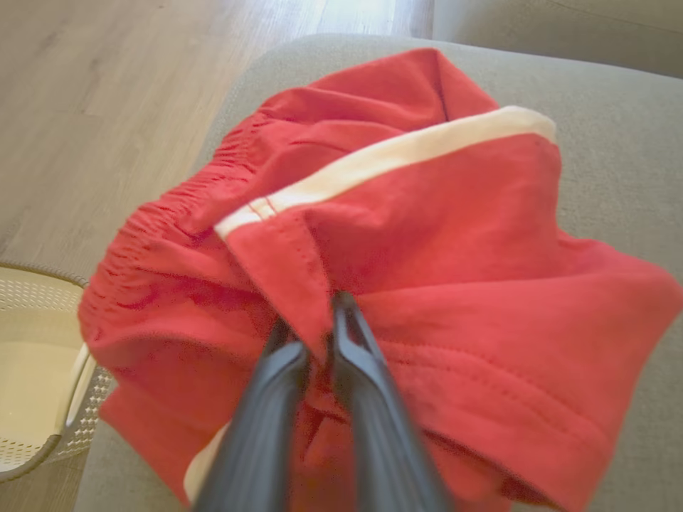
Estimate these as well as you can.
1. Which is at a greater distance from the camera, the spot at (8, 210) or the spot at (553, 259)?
the spot at (8, 210)
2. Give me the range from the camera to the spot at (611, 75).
about 0.269 m
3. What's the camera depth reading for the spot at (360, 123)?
about 0.141 m
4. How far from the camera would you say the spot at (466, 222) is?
about 0.120 m
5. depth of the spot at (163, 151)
about 0.710 m
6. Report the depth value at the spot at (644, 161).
about 0.225 m
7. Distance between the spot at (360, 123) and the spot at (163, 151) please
about 0.705 m
